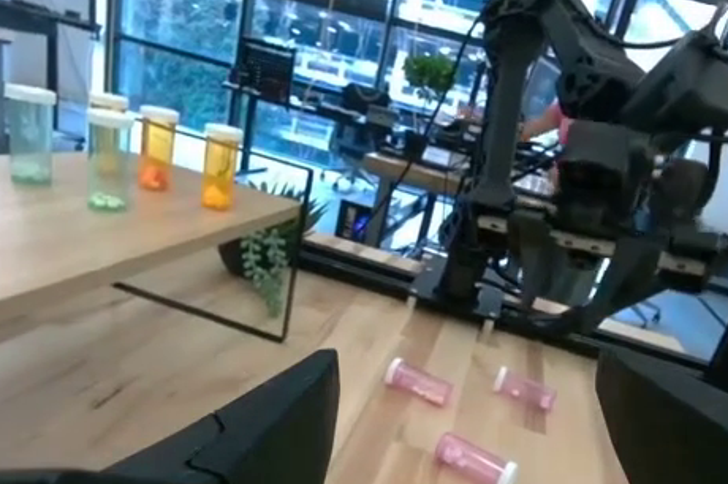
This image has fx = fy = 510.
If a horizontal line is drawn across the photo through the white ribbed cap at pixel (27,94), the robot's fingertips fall below it.
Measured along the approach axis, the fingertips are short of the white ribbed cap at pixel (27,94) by 25.0 centimeters.
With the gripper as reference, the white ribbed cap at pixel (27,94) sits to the left.
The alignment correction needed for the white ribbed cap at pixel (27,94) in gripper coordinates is 26.4 centimeters left and 5.8 centimeters up.
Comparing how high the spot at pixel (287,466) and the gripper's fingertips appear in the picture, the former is lower.
